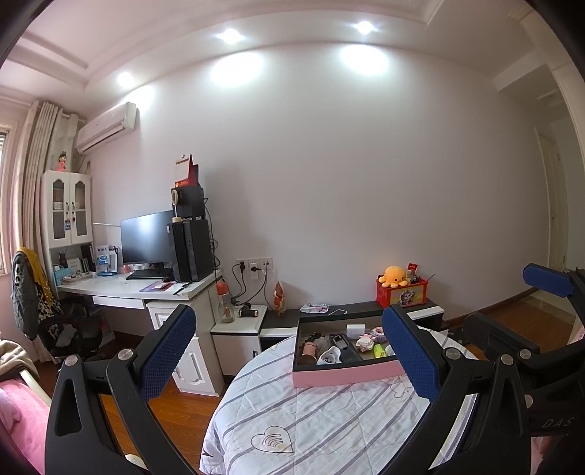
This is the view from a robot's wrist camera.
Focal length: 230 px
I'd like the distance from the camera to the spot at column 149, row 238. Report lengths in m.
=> Around 1.416 m.
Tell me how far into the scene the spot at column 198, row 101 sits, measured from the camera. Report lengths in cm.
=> Around 147.3 cm.
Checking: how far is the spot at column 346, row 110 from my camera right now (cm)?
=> Around 141.5 cm.
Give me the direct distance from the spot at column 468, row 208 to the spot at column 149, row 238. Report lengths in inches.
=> Around 98.6 in.
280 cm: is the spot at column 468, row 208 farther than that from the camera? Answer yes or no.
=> No.
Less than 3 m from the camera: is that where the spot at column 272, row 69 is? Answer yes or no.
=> Yes.
